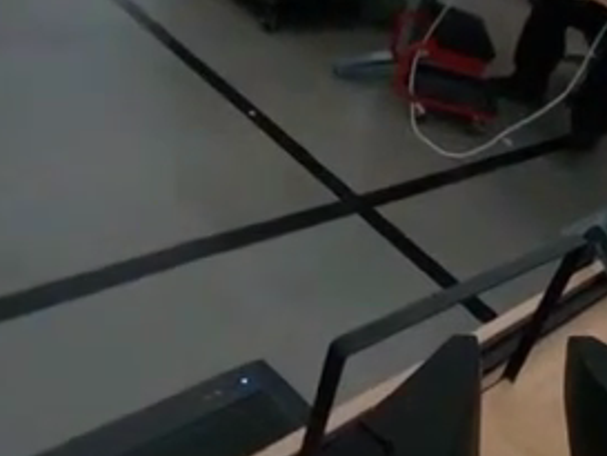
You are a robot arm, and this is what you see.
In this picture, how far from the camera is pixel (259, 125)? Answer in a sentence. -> Relative to the camera, pixel (259, 125) sits at a depth of 2556 mm.
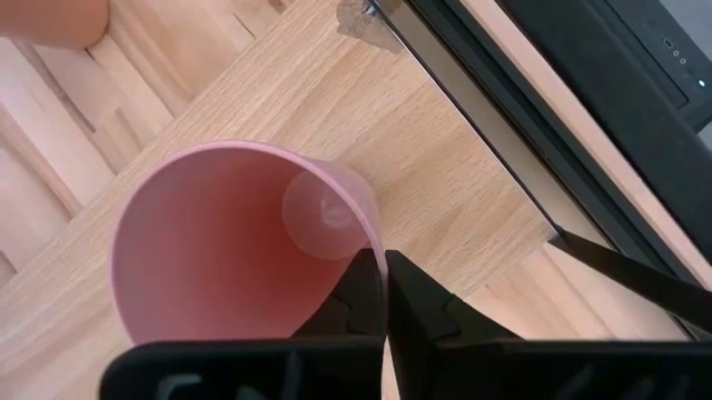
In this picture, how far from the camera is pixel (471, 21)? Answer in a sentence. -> Relative to the camera, pixel (471, 21) sits at a depth of 214 mm.
